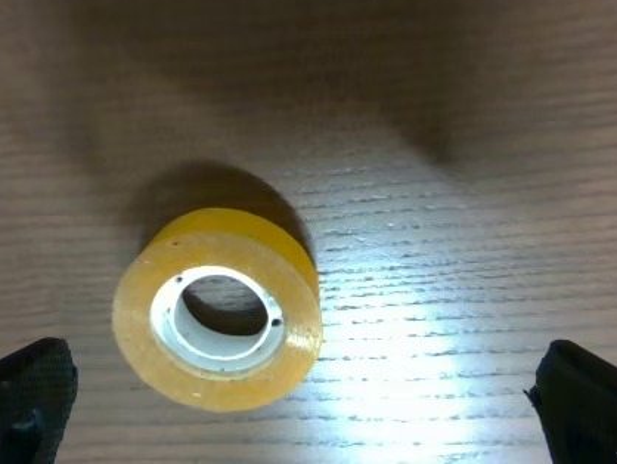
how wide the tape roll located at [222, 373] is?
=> 5.4 centimeters or so.
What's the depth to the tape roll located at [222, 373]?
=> That's 13.2 centimeters.
